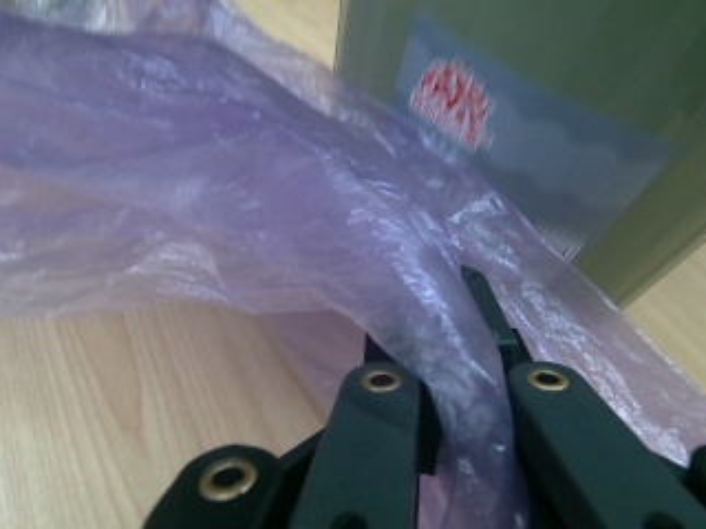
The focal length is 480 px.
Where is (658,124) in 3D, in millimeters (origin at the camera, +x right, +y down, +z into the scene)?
(83, -38, 123)

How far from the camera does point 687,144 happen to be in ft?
0.413

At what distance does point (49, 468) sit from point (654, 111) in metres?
0.200

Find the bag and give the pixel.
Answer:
(446, 320)

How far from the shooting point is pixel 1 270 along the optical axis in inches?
7.22

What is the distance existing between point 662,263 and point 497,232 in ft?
0.224

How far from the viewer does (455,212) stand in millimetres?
164

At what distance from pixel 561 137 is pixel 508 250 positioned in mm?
42

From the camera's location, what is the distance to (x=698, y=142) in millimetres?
124

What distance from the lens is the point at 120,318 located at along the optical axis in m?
0.188

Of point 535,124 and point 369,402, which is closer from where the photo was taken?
point 369,402

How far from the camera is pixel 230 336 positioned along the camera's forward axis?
0.192 meters

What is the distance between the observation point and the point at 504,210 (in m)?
0.162

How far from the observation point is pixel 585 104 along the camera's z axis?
0.418ft

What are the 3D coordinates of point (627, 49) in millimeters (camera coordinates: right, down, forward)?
(69, -54, 114)

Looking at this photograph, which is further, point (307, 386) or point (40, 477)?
point (307, 386)

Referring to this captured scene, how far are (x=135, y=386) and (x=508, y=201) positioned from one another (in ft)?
0.470

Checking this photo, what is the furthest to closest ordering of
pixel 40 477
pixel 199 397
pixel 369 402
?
pixel 199 397, pixel 40 477, pixel 369 402
